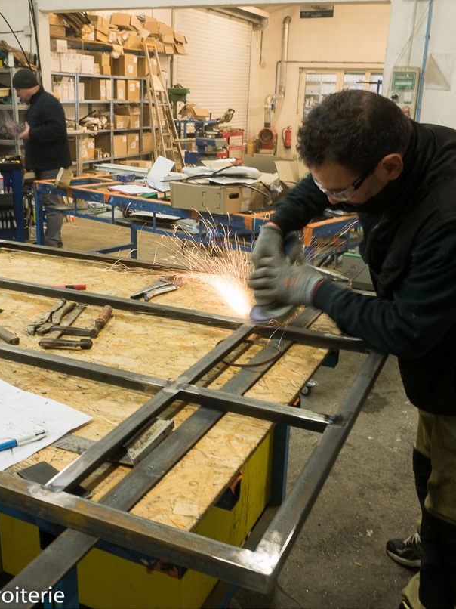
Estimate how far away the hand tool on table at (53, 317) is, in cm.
207.6
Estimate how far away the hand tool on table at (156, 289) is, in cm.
240.2
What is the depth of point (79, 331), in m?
1.961
